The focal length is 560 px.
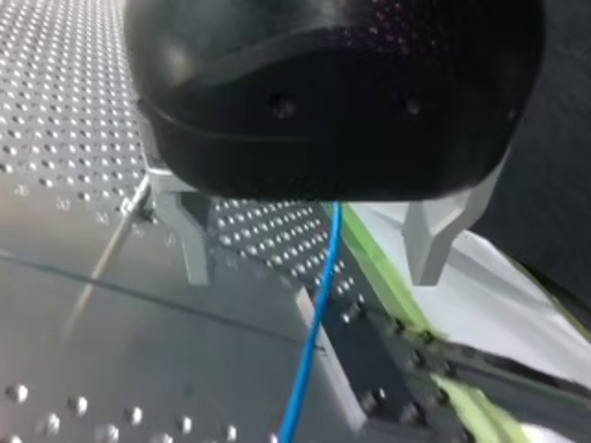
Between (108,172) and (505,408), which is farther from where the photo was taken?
(505,408)

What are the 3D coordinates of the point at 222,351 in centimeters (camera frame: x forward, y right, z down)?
(25.6, -3.4, 6.0)

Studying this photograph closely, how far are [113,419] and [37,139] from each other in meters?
0.196

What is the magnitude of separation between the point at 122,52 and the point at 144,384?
17.51 inches

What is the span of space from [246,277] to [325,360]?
0.067 meters

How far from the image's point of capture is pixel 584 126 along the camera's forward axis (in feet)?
2.735

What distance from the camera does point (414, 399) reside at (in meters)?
0.314

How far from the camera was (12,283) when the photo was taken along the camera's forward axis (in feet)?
0.703

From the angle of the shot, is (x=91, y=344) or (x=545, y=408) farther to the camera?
(x=545, y=408)

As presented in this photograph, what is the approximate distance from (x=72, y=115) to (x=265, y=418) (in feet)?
0.820

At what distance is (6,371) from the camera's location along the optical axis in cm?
18.0

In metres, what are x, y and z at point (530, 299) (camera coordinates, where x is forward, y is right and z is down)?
(0.724, 0.298, 0.100)

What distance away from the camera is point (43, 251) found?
0.241 m

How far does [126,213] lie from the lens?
0.310 meters

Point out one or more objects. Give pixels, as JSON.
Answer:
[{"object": "cable", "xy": [318, 312]}]

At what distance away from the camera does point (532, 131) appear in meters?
0.867

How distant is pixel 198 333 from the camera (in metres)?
0.257

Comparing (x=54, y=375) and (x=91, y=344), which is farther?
(x=91, y=344)
